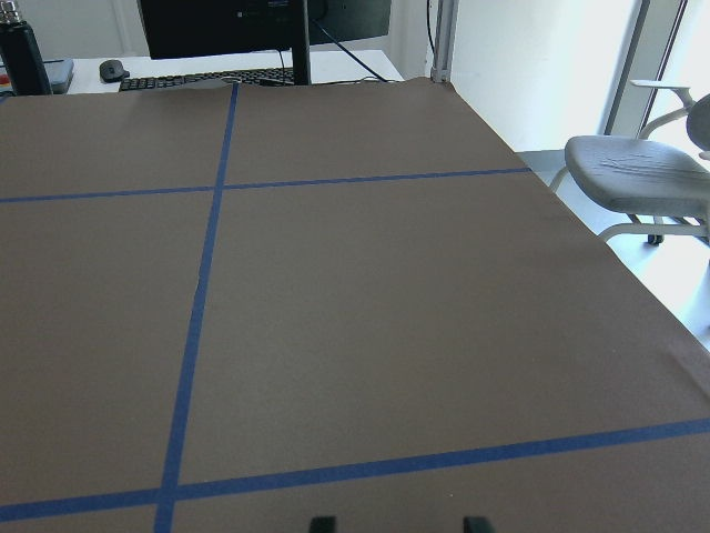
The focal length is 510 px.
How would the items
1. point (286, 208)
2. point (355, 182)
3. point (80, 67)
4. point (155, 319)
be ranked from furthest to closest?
1. point (80, 67)
2. point (355, 182)
3. point (286, 208)
4. point (155, 319)

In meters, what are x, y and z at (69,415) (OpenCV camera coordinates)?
(-0.196, 0.104, 0.351)

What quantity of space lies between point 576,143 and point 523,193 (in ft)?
4.49

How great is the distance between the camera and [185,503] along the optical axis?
0.30 metres

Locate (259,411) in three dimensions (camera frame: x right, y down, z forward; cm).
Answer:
(-6.7, 10.2, 35.6)

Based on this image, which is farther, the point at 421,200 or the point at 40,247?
the point at 421,200

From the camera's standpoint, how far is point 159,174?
0.65 m

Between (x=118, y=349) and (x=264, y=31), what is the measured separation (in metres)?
1.02

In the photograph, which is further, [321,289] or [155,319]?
[321,289]

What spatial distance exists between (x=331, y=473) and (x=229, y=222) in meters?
0.32

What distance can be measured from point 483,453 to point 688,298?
1.82 metres

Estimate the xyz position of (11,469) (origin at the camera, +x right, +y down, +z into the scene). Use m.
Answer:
(-0.215, 0.128, 0.318)

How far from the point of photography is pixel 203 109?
2.772 ft

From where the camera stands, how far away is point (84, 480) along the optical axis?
31.2cm

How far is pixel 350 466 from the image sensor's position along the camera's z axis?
1.058 ft

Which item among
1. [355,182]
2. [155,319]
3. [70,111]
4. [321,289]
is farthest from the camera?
[70,111]

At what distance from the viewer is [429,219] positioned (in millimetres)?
569

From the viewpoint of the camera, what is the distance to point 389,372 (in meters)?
0.39

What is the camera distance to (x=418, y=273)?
0.49m

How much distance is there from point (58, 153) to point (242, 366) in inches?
19.59

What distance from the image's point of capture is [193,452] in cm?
33.0

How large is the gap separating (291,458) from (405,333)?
0.464 feet

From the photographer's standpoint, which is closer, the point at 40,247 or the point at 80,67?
the point at 40,247
